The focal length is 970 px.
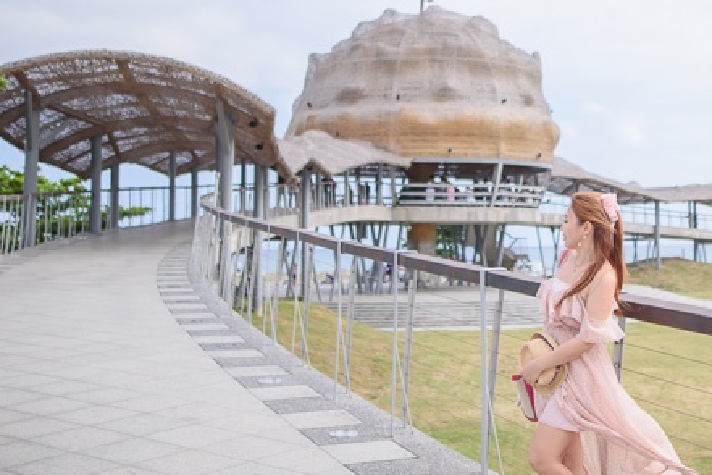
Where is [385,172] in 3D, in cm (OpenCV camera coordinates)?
(132, -283, 4205)

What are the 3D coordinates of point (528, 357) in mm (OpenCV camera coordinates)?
(627, 435, 3495)

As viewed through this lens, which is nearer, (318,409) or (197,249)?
(318,409)

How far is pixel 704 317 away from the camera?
324 centimetres

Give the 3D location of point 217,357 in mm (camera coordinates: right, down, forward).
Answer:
(-1058, 937, 8122)

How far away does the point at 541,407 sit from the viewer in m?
3.51

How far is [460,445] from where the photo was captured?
10.1m

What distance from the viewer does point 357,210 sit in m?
34.8

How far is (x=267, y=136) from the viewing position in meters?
22.4

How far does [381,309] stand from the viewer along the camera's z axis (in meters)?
27.0

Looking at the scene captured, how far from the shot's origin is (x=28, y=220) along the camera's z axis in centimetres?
2007

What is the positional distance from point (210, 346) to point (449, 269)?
162 inches

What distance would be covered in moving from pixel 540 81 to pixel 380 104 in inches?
325

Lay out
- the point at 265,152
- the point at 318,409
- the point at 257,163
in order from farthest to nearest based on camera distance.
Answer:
the point at 257,163
the point at 265,152
the point at 318,409

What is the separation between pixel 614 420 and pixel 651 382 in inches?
446

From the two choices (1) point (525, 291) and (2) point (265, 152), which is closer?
(1) point (525, 291)

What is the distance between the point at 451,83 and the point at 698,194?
14.3m

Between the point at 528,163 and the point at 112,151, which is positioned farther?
the point at 528,163

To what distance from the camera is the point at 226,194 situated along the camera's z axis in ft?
71.4

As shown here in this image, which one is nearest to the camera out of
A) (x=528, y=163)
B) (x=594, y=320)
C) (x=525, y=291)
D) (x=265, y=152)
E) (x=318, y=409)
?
(x=594, y=320)

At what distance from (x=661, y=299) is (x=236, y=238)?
44.1 ft

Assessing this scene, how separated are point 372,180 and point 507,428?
1171 inches

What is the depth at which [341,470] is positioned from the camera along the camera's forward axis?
4.81 m
